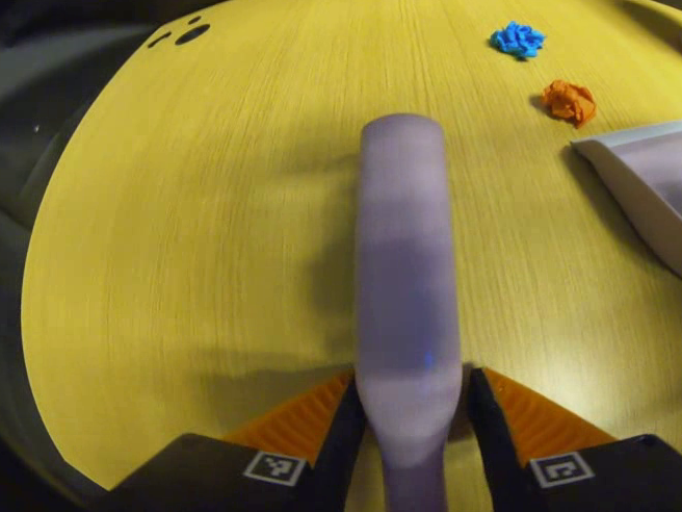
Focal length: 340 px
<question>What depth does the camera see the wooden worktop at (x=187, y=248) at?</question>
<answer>0.203 m</answer>
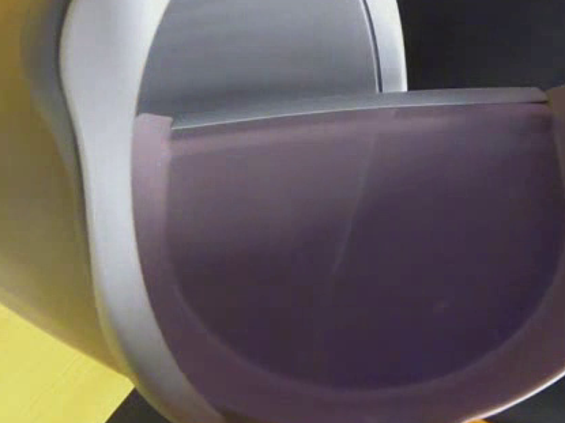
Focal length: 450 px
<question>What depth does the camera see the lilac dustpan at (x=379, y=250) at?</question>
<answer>0.159 m</answer>
